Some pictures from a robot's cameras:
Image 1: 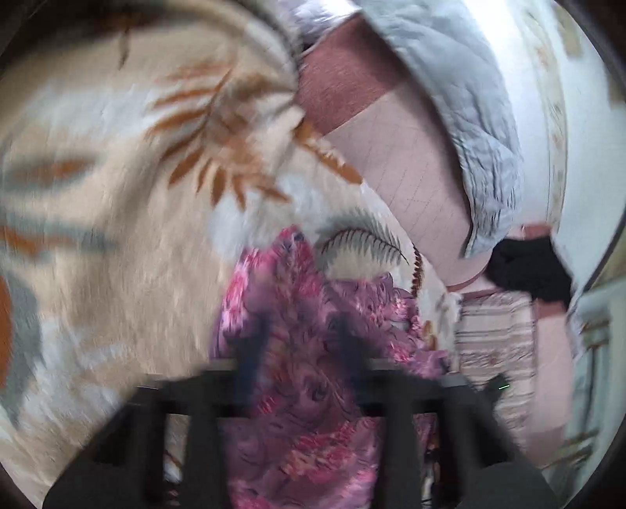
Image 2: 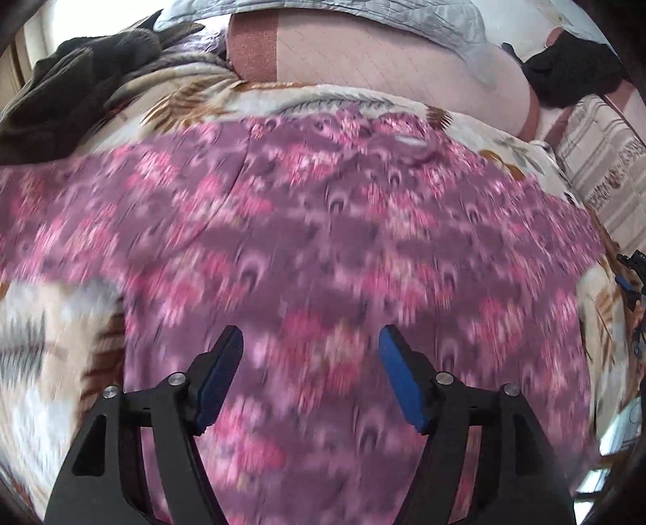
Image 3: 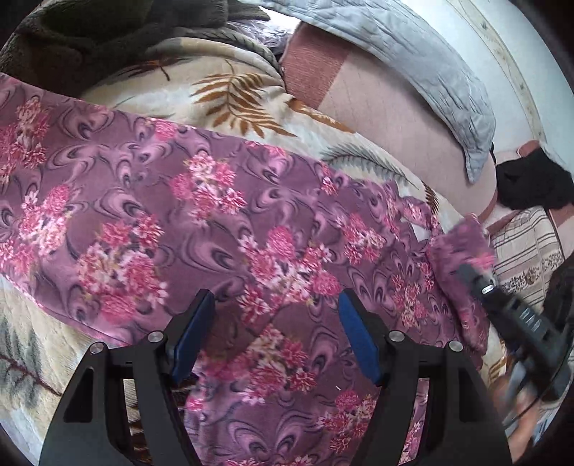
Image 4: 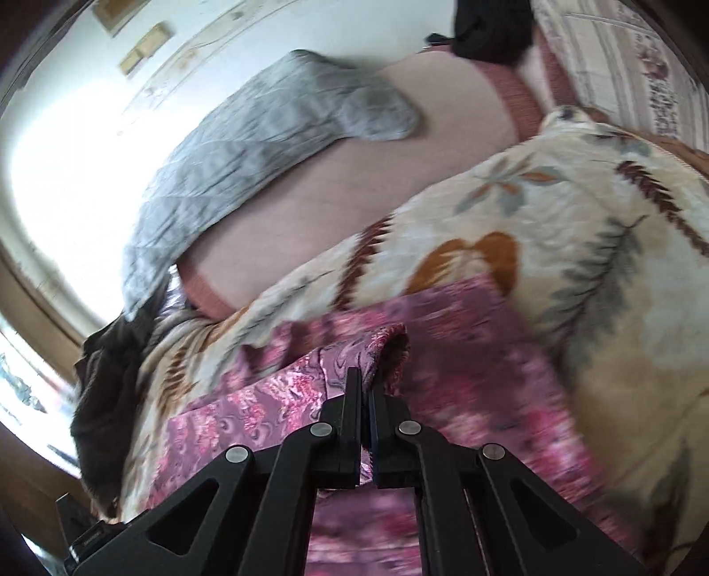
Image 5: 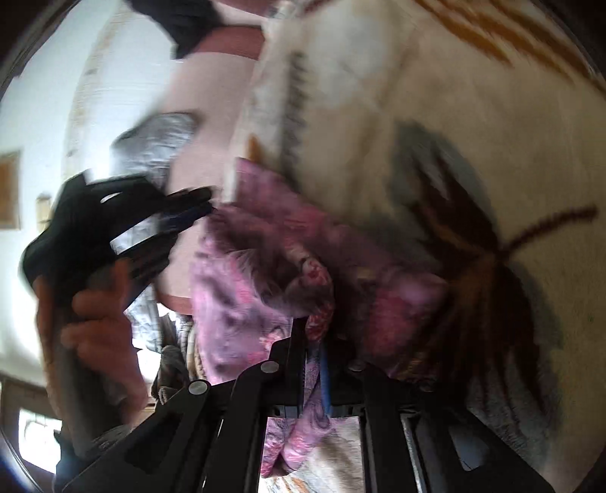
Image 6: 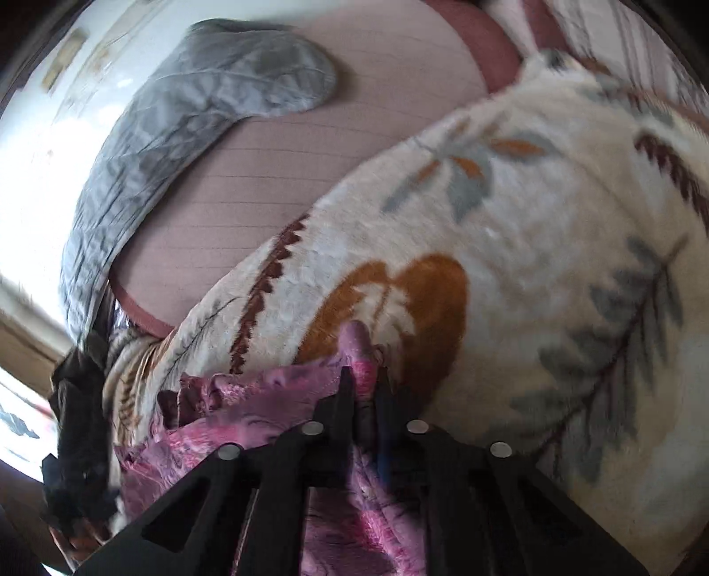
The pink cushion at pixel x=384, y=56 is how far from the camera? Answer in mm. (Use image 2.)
about 311 millimetres
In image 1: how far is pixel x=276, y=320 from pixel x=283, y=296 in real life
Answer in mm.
about 16 millimetres
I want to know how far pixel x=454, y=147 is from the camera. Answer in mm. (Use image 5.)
about 60 millimetres
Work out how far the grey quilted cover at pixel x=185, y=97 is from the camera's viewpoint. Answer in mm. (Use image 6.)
about 161 millimetres
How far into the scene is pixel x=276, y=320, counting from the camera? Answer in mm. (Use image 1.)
about 140 millimetres
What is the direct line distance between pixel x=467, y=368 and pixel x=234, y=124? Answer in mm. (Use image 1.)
about 935 millimetres
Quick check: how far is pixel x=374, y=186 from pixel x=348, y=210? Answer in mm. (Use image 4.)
about 54 millimetres
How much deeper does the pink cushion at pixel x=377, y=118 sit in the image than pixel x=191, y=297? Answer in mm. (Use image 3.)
about 237 millimetres
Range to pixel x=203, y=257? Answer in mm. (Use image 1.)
about 124 millimetres
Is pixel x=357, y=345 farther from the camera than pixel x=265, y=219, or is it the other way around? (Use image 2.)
pixel x=265, y=219
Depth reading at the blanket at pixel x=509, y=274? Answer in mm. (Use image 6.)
about 130 millimetres
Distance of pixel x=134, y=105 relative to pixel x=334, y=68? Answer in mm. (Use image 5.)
about 663 millimetres
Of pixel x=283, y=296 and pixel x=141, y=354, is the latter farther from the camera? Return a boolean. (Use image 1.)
false
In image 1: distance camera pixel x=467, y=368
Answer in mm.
about 639 millimetres
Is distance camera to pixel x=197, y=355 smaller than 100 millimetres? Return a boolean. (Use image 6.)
false
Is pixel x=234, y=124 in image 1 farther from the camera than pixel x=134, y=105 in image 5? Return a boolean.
false
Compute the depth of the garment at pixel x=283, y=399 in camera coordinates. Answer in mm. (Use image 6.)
about 143 millimetres
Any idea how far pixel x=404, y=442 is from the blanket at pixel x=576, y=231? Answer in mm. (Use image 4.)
about 237 millimetres
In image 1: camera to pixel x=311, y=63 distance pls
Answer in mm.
about 236 millimetres
